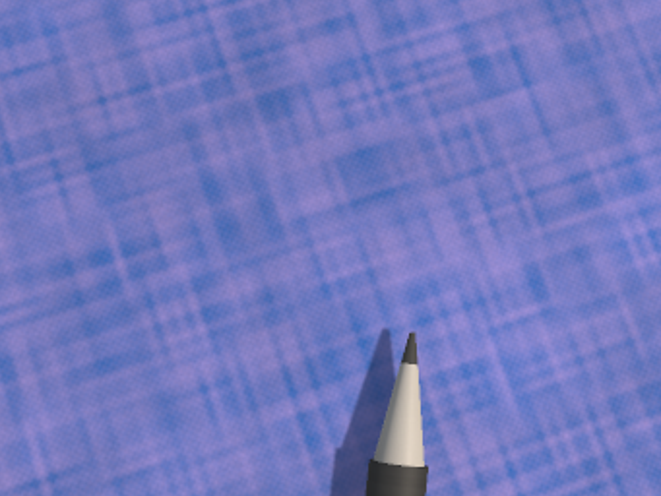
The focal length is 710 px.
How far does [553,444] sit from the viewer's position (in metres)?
0.16

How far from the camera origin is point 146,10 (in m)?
0.18

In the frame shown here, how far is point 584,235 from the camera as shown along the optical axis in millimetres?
169

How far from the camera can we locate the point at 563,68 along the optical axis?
177 millimetres

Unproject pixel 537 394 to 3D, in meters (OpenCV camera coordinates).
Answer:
(0.048, 0.034, 0.161)

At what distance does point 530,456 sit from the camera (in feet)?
0.52

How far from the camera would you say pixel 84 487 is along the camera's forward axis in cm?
15.4

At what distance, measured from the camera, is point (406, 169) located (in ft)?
0.56

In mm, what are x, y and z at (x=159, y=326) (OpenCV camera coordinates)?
(-39, 18, 161)

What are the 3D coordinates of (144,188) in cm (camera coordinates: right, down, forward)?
(-4.3, -1.3, 16.8)

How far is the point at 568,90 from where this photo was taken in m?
0.18

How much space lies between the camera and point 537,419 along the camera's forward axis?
0.16 m
